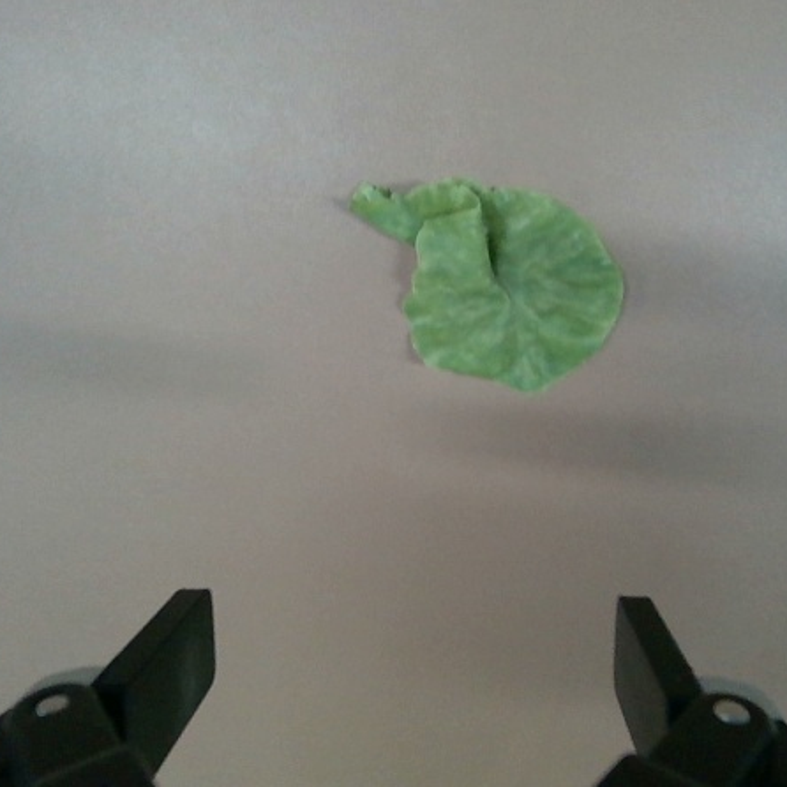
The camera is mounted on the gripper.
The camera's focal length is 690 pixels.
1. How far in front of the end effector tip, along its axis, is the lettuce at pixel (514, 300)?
around 21.3 cm
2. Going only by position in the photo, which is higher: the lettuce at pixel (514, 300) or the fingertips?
the lettuce at pixel (514, 300)
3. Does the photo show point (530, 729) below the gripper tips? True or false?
true
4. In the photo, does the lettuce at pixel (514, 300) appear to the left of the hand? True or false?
false
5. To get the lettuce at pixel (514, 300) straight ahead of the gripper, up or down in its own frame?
up
